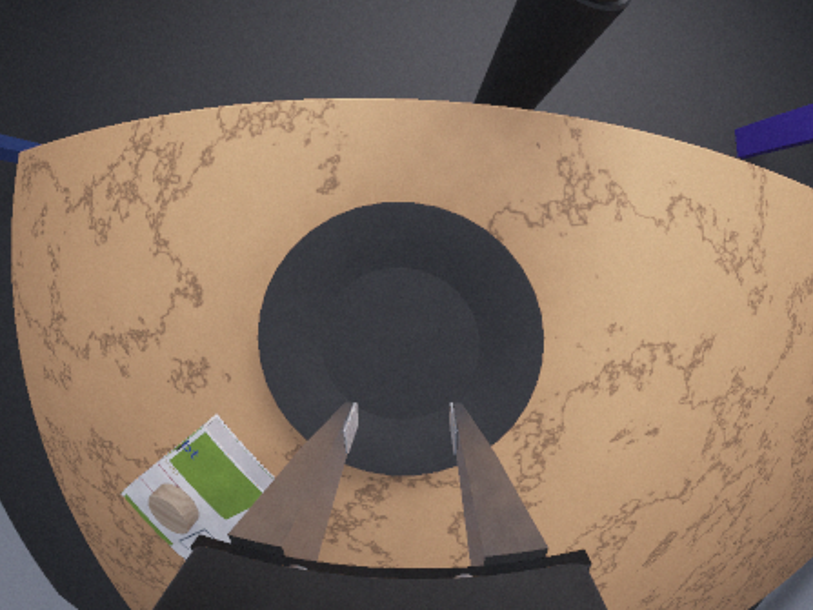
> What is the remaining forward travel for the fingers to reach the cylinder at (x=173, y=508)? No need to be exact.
0.03 m
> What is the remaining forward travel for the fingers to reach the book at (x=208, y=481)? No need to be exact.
0.06 m
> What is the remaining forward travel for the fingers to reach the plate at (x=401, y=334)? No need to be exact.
0.08 m
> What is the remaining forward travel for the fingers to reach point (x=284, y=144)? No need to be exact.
0.09 m
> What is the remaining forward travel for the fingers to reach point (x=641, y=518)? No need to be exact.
0.08 m
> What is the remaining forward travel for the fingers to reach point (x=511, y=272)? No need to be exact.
0.07 m
